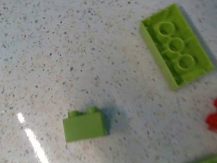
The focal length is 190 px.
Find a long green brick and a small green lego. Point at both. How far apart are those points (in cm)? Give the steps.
Long green brick: at (176, 45), depth ~ 15.4 cm
Small green lego: at (85, 124), depth ~ 14.9 cm
Offset across the image ~ 9.8 cm
Depth offset = 15.4 - 14.9 = 0.5 cm
Distance = sqrt(offset across the image**2 + depth offset**2) = sqrt(9.8**2 + 0.5**2) = 9.8 cm
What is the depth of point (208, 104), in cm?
16.2
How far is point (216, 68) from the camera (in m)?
0.164
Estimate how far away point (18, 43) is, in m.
0.200
